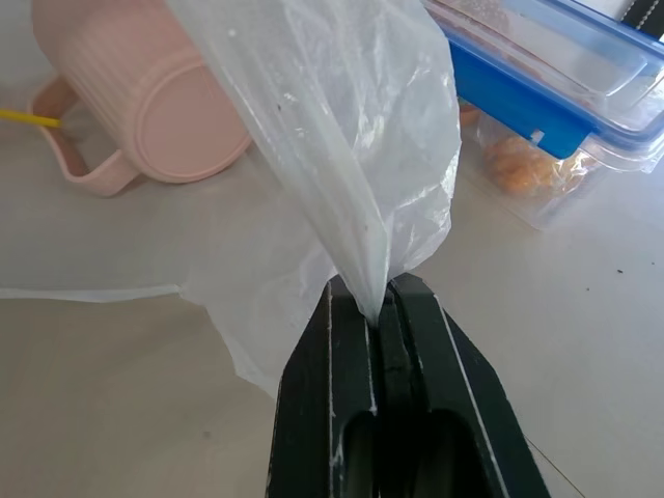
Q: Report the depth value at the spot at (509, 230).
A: Maybe 24.8 cm.
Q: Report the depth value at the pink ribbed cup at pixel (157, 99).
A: Maybe 16.6 cm.
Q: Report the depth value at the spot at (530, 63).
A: Maybe 21.7 cm.
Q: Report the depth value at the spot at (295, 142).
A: Maybe 7.2 cm.
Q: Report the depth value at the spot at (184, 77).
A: Maybe 16.7 cm.
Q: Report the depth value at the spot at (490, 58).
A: Maybe 21.2 cm.
